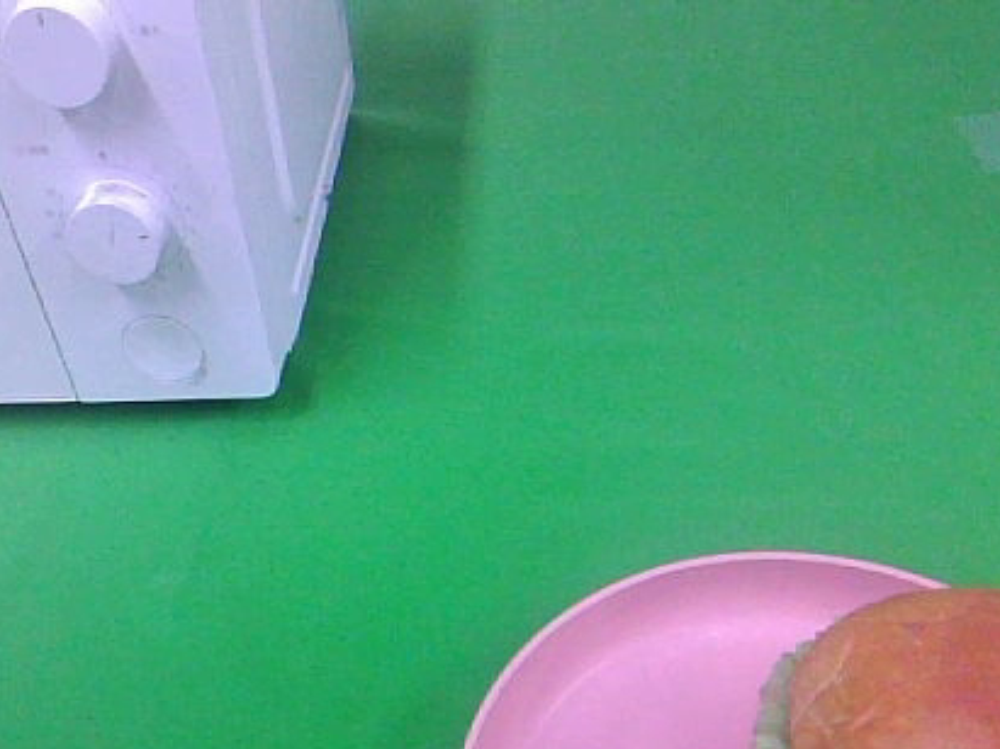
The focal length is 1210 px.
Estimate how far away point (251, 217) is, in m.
0.487
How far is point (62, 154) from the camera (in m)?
0.456
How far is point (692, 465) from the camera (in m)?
0.501
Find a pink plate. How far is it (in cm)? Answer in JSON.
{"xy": [592, 735], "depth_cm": 41.2}
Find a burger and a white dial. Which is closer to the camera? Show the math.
Burger: at (964, 723), depth ~ 29.2 cm
White dial: at (57, 42), depth ~ 40.7 cm
Compare the depths: 29.2 < 40.7
Answer: burger
